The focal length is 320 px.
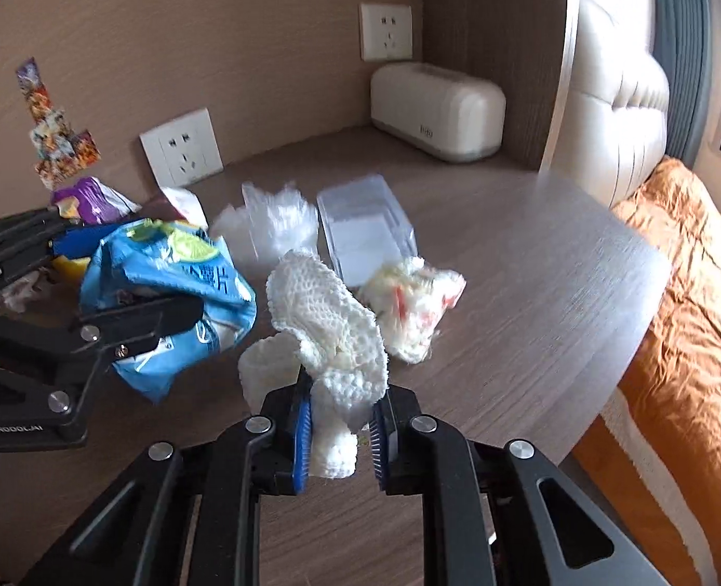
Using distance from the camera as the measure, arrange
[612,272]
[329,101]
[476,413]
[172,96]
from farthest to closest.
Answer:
[329,101]
[172,96]
[612,272]
[476,413]

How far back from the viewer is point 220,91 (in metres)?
0.287

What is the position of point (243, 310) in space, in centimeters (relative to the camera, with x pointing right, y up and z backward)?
(-5.8, -0.9, -15.1)

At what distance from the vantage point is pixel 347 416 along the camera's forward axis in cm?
8.8

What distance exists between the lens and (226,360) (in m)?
0.182

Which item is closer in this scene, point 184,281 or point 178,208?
point 184,281

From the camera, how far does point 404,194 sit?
0.297 meters

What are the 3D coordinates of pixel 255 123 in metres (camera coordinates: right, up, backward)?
(-0.128, 0.212, -0.341)

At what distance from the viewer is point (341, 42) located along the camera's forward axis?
31.7 centimetres

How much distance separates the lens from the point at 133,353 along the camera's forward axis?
91 millimetres

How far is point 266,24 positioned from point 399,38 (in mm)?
191

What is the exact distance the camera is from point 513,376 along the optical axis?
6.78 inches

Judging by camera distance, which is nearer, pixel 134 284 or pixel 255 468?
pixel 255 468

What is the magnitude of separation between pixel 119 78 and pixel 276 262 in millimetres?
285

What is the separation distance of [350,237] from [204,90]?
25.0 centimetres

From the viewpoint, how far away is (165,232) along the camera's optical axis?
0.120m

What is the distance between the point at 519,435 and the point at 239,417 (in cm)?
15.6

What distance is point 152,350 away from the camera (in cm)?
9.9

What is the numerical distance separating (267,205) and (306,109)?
0.243 metres

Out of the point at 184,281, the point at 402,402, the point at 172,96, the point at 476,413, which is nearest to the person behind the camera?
the point at 402,402

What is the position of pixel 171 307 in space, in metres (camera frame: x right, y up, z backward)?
(-0.072, -0.006, -0.107)

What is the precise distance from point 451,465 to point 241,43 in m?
0.405
